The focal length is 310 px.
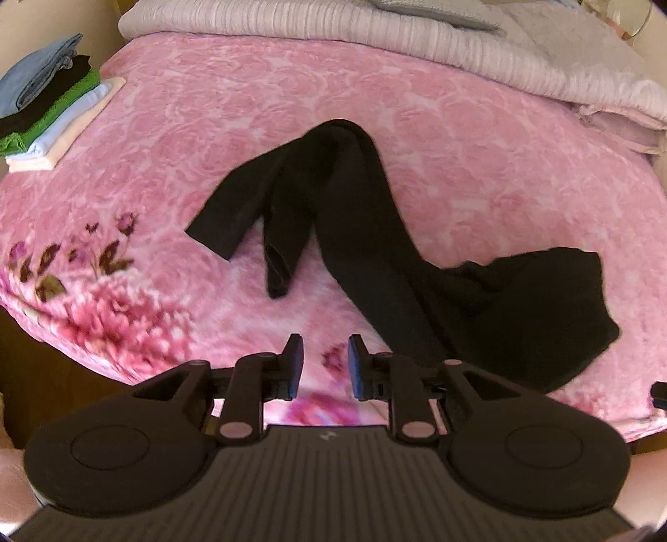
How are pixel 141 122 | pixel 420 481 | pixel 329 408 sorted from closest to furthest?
pixel 420 481 < pixel 329 408 < pixel 141 122

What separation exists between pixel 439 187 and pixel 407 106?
216 millimetres

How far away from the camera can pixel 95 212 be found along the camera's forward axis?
405 millimetres

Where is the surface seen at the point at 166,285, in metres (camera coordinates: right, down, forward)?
(-0.211, 0.020, 0.362)

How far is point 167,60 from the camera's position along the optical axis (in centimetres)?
62.4

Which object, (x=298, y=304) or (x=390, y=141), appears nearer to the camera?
(x=298, y=304)

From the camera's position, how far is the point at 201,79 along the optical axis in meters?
0.581

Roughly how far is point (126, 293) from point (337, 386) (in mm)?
295

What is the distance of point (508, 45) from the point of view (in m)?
0.569

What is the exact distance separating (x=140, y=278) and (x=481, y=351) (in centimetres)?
44.8

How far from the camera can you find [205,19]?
2.055ft

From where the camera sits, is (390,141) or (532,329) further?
(390,141)

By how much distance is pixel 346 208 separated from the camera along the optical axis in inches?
14.76

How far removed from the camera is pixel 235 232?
0.387 m

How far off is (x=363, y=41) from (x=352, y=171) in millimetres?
535

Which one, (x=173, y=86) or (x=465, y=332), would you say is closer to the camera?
(x=465, y=332)

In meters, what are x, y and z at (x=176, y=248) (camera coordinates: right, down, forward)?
(-0.210, -0.030, 0.387)

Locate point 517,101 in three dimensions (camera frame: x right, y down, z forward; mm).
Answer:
(486, -439, 623)

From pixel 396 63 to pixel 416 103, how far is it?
0.171 metres

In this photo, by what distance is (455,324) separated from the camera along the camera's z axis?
0.354 metres

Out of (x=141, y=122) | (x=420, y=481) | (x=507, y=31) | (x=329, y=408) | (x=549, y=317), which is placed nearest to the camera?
(x=420, y=481)

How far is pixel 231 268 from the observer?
380 mm

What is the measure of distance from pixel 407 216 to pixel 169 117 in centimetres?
50.3
